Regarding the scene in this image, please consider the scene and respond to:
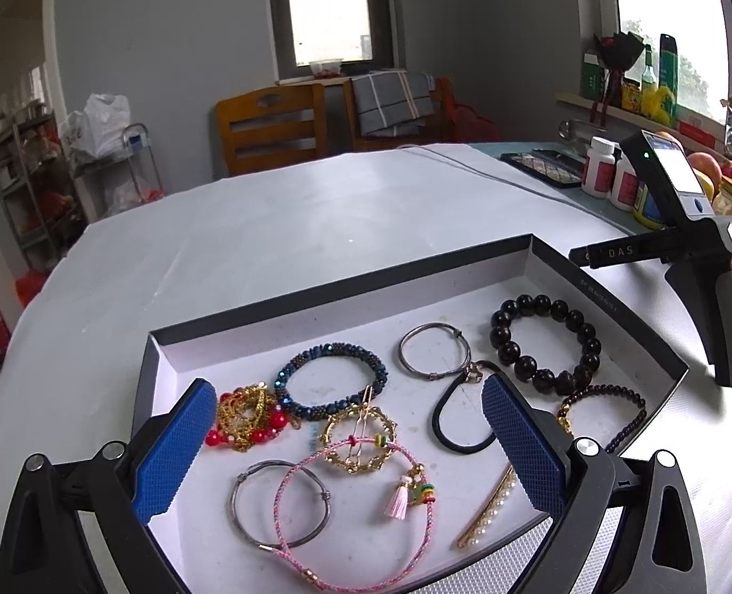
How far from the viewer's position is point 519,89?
0.959 meters

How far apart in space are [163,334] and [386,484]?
6.26 inches

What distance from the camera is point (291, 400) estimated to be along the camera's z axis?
0.178m

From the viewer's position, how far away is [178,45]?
80.1cm

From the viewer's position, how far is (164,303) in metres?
0.265

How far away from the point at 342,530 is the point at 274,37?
4.829ft

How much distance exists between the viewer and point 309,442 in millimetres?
164

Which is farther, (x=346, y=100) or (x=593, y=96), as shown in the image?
(x=346, y=100)

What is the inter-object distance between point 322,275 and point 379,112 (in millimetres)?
1019

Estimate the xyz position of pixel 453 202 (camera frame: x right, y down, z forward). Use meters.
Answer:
(0.111, -0.118, 0.394)

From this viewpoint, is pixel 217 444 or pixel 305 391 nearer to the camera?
pixel 217 444

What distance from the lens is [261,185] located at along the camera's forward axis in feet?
1.616

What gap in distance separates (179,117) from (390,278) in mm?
1236

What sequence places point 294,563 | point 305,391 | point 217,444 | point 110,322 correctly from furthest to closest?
point 110,322, point 305,391, point 217,444, point 294,563

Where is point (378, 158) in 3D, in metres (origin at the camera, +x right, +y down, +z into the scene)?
(0.024, -0.249, 0.558)

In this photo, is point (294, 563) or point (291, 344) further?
point (291, 344)

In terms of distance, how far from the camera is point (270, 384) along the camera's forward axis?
0.193 metres

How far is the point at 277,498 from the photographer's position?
0.127m

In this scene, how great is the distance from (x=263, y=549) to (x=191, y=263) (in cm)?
29.3

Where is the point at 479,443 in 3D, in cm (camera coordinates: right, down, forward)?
(6.1, 7.9, 15.7)

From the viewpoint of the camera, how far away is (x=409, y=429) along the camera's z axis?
6.61 inches

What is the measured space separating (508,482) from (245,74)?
1.370 meters

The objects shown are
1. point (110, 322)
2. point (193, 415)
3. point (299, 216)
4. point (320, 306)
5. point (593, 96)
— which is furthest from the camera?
point (593, 96)
